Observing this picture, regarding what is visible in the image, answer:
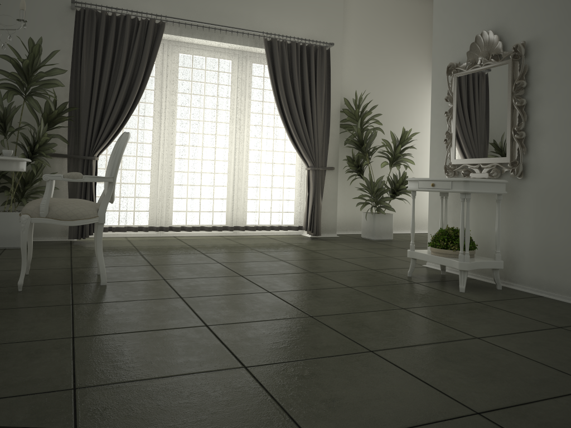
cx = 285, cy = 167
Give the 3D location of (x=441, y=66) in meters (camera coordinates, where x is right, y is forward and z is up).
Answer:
(1.43, 4.52, 0.93)

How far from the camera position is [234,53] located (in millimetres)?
6296

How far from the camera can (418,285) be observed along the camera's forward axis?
3652mm

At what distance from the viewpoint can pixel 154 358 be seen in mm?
1989

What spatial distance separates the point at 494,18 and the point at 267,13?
132 inches

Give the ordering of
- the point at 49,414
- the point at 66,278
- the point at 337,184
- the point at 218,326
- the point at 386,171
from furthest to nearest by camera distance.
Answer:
the point at 386,171 > the point at 337,184 > the point at 66,278 > the point at 218,326 > the point at 49,414

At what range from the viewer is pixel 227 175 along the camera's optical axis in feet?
20.7

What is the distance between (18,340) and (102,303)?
687 millimetres

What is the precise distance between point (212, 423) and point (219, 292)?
175cm

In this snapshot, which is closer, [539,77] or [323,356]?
[323,356]

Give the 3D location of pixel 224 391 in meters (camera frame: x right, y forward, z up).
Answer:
(-0.21, 1.70, -0.77)

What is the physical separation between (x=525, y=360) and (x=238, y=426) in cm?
134

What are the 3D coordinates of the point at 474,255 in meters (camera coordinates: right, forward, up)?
(1.48, 3.84, -0.69)

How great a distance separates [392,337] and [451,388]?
1.92 feet

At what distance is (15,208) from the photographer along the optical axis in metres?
5.05

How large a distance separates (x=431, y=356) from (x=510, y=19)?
9.27 feet

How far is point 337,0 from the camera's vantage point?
7002 mm

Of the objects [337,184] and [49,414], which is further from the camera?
[337,184]

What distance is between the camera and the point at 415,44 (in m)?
7.91

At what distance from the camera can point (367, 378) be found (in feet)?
6.09

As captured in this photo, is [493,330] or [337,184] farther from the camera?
[337,184]

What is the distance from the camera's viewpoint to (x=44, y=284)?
129 inches

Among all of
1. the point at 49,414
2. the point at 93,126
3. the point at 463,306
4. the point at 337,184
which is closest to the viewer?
the point at 49,414
